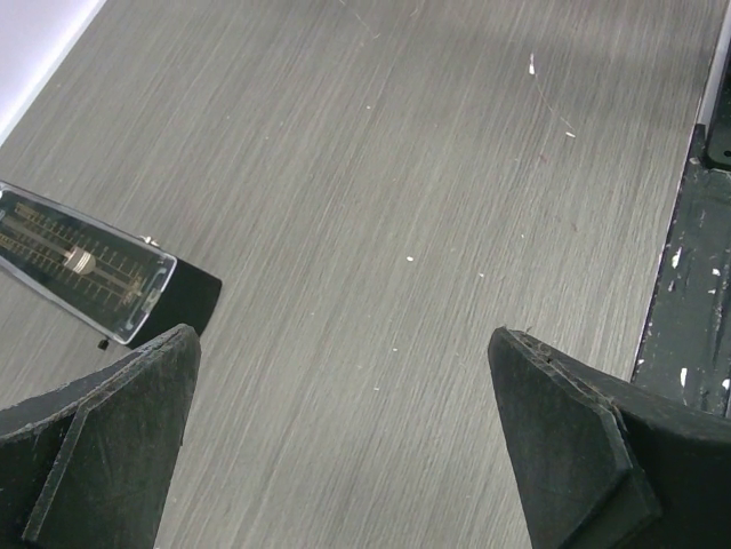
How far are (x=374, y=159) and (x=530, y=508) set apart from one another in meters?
0.396

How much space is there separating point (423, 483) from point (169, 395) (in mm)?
286

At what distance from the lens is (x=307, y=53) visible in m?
0.543

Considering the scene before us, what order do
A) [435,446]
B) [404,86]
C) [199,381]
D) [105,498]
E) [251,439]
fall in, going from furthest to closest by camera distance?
1. [404,86]
2. [199,381]
3. [251,439]
4. [435,446]
5. [105,498]

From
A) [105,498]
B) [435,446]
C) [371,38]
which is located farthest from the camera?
[371,38]

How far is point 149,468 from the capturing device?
109 mm

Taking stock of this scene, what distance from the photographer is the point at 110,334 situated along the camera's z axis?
1.214ft

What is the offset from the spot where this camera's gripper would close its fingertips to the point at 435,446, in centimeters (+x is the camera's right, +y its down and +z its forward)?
(5.7, 11.1, 22.2)

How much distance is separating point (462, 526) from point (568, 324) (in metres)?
0.171

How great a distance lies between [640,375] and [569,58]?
30.7 centimetres

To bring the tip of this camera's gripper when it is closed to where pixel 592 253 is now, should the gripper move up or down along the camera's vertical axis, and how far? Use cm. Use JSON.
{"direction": "up", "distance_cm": 3.6}

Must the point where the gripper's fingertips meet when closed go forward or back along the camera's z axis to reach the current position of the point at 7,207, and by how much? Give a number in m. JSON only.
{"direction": "forward", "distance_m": 0.134}

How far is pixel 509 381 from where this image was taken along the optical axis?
5.17 inches

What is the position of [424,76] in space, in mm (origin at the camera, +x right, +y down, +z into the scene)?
(60, -202, 503)

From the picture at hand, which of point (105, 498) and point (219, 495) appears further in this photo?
point (219, 495)

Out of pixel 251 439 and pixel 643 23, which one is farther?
pixel 643 23

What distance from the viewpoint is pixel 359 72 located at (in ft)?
1.704

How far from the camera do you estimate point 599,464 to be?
0.085m

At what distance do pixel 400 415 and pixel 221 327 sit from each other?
0.177 m

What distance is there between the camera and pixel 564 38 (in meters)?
0.489

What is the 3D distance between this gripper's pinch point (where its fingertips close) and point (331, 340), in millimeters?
270

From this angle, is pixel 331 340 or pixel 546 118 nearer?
pixel 331 340

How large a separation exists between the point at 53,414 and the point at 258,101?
50.2 cm

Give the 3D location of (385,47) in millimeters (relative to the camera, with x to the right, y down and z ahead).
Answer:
(21, -242, 526)

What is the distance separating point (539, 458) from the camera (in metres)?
0.112

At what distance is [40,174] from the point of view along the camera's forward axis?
1.798 ft

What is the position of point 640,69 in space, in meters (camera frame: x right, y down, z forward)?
(0.257, -0.192, 0.461)
